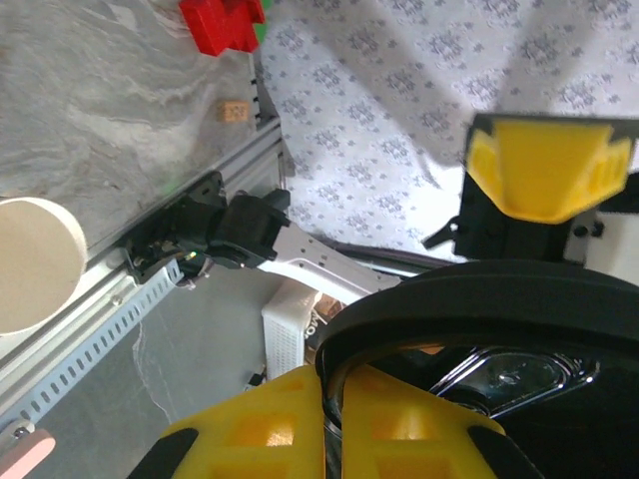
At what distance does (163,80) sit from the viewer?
462 millimetres

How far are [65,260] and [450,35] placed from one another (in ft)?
1.879

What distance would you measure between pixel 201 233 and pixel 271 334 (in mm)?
428

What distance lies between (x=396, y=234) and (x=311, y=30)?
0.412m

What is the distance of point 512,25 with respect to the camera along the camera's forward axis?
54.1 cm

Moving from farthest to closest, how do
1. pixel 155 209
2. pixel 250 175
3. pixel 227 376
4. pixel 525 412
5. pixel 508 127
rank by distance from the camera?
1. pixel 227 376
2. pixel 250 175
3. pixel 155 209
4. pixel 508 127
5. pixel 525 412

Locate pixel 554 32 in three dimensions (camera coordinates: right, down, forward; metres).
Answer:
(0.314, -0.284, 0.529)

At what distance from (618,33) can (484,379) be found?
2.023 feet

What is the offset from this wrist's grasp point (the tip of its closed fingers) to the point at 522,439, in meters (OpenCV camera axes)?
(0.051, 0.018, 0.009)

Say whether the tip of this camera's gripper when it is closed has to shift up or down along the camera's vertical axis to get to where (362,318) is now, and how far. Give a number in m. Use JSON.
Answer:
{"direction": "up", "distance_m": 0.020}

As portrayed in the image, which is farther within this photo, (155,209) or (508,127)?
(155,209)

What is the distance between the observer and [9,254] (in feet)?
0.937

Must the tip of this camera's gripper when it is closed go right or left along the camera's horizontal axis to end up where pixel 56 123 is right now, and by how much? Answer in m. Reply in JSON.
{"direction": "left", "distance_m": 0.246}

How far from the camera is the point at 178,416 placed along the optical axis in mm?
635

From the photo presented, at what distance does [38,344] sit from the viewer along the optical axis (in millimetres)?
381

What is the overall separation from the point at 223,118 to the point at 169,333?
0.327 meters

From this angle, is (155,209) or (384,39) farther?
(384,39)

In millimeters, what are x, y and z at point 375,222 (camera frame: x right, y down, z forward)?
(107, -38, 815)

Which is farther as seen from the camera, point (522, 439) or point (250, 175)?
point (250, 175)

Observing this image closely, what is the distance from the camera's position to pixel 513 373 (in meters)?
0.091

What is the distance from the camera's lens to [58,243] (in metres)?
0.284

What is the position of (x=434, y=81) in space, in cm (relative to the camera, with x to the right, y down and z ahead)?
(17.5, -25.2, 61.9)

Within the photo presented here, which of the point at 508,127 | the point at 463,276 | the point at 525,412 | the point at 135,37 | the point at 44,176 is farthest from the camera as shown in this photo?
the point at 135,37

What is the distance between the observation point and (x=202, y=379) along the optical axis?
2.240ft

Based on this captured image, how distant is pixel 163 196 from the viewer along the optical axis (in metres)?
0.501

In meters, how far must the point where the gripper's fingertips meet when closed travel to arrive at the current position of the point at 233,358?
0.732

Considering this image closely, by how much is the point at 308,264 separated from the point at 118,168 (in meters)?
0.239
